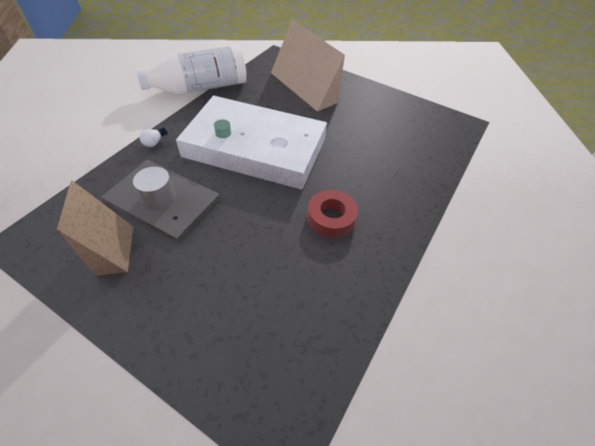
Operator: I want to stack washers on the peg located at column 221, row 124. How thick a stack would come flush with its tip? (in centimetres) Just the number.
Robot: 1.5
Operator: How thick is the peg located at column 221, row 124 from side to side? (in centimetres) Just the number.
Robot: 2.3
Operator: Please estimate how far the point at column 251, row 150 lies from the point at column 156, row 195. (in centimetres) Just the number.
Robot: 13.8
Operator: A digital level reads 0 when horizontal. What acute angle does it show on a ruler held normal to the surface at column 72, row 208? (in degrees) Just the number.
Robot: 21
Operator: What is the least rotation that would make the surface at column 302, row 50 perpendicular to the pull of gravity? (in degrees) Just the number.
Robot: 62
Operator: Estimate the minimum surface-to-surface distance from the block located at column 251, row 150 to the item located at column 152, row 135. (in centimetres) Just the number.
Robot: 3.5
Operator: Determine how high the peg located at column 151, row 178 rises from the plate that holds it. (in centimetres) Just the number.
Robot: 3.5
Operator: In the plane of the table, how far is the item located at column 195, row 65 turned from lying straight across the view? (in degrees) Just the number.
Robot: 21
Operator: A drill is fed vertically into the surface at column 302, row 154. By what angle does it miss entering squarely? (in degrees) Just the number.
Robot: 0
